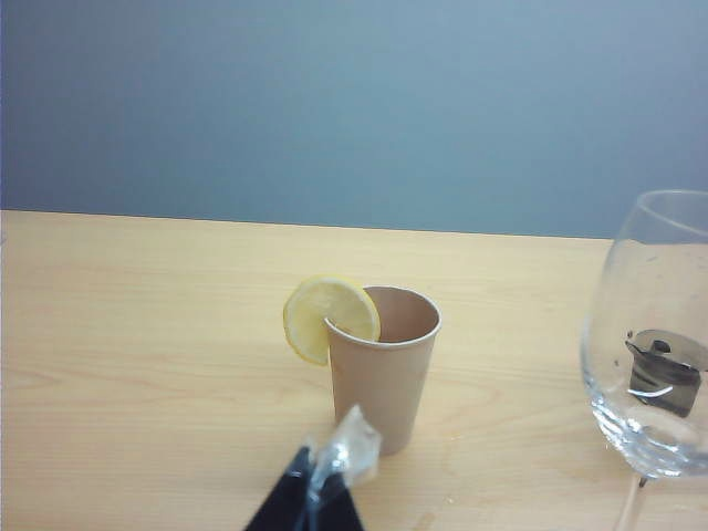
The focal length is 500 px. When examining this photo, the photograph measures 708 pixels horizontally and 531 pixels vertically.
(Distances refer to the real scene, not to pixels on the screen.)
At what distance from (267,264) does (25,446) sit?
318mm

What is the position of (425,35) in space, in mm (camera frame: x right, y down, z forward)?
(79, -294, 642)

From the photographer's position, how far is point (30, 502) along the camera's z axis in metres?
0.286

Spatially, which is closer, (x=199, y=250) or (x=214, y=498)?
(x=214, y=498)

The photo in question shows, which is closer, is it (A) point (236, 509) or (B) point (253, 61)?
(A) point (236, 509)

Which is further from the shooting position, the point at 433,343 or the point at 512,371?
the point at 512,371

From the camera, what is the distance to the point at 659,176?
0.728m

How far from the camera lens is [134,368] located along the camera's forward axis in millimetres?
405

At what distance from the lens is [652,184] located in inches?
28.86

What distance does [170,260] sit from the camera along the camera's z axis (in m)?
0.598

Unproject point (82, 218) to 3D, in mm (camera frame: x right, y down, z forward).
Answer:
(-400, -69, 719)

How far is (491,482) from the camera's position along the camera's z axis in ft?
1.036

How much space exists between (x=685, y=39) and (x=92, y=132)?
0.793 m

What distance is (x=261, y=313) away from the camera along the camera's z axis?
1.620ft

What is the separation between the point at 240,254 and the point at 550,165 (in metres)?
0.449

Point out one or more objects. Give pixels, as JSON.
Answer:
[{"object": "goblet", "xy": [658, 354]}]

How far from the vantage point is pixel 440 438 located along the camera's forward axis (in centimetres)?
34.9

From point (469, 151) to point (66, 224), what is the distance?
56.5 centimetres
